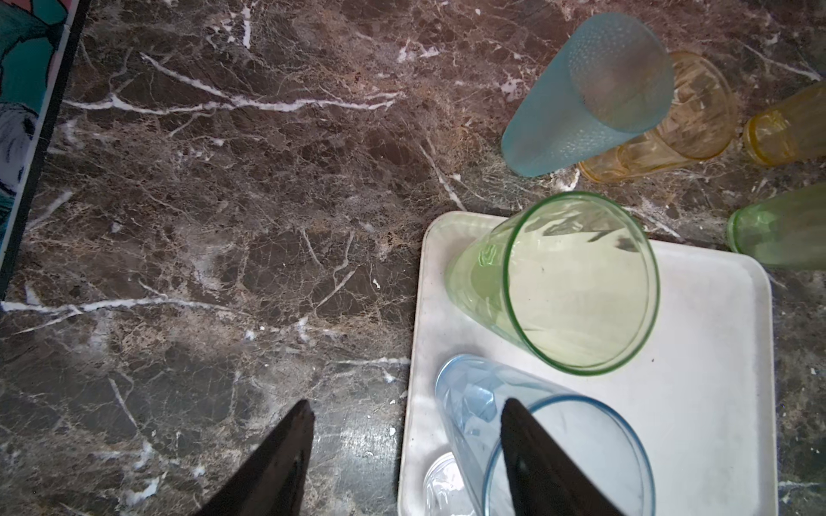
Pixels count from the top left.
Question: How far is it from the fingertips to the tray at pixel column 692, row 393?
a. 17 centimeters b. 37 centimeters
Answer: b

Question: Does the end effector need a leftward or rightward shift to align with the teal tumbler at pixel column 592, row 101?
a. right b. left
Answer: a

Question: Tell me how much farther the gripper must advance to line up with the teal tumbler at pixel column 592, row 101.
a. 14 centimeters b. 1 centimeter c. 7 centimeters d. 3 centimeters
Answer: a

